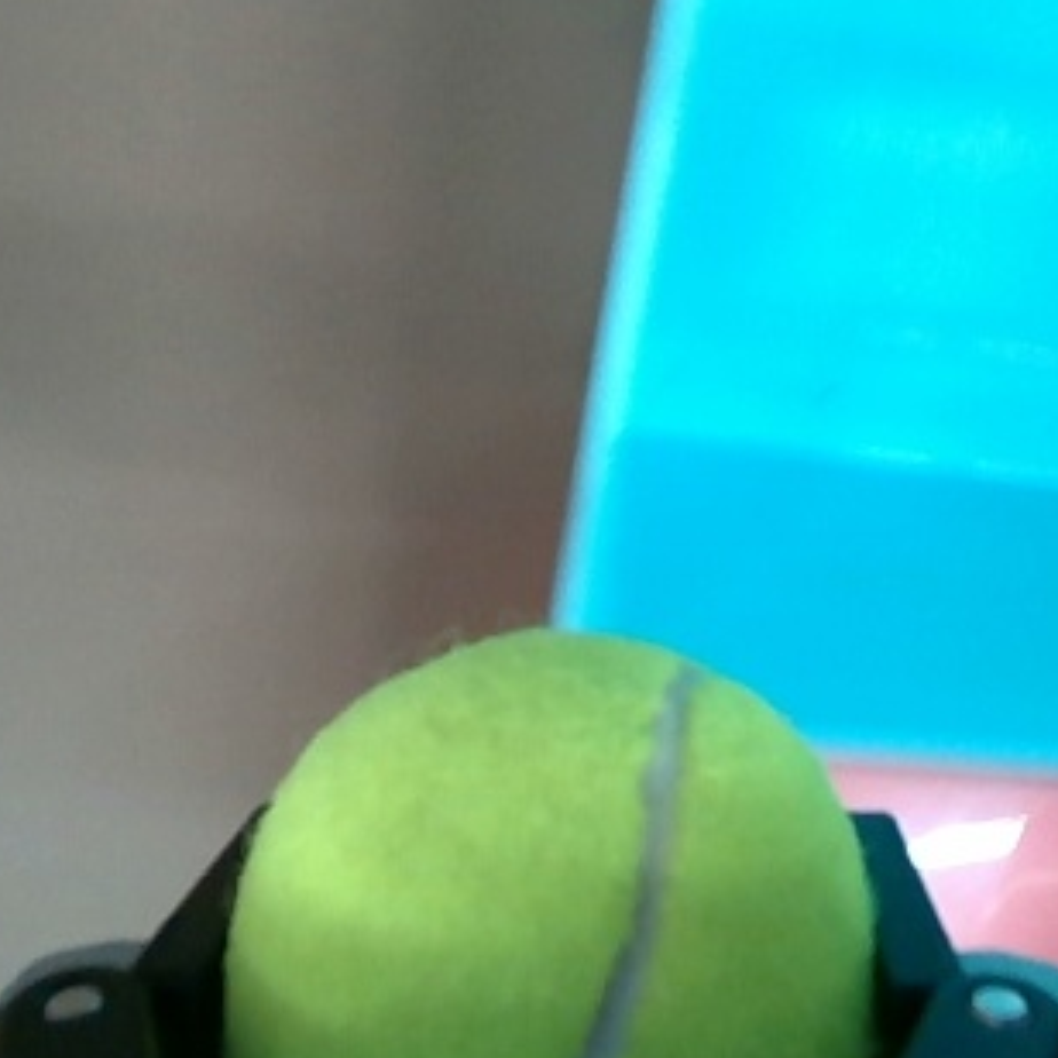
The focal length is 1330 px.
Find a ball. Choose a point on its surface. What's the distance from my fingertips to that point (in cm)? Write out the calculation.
Where the fingertips would meet: at (583, 870), depth: about 16.4 cm
Ball: at (551, 929), depth: about 10.8 cm
Forward = object depth - fingertip depth = 10.8 - 16.4 = -5.6 cm
Right of the fingertips: about 0.1 cm
Down from the fingertips: about -1.6 cm
Distance = sqrt(forward^2 + right^2 + down^2) = sqrt((-5.6)^2 + 0.1^2 + (-1.6)^2) = 5.8 cm
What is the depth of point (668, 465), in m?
0.338
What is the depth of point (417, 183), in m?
0.310
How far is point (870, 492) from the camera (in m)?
0.344
